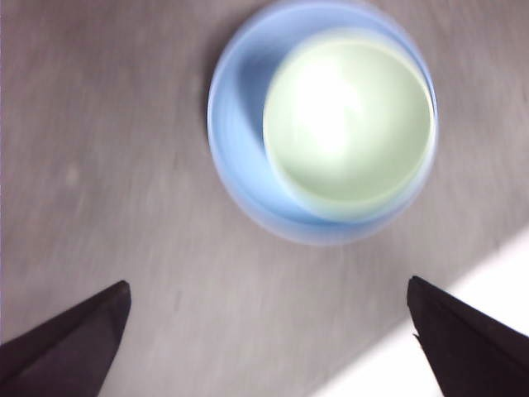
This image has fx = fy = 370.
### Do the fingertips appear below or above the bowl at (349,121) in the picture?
Below.

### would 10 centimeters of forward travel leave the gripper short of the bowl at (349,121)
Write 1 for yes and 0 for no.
1

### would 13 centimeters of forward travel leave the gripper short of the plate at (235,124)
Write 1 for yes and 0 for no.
1

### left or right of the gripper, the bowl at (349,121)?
Right.

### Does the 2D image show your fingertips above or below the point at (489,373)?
Above.

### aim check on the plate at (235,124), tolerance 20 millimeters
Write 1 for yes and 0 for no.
0

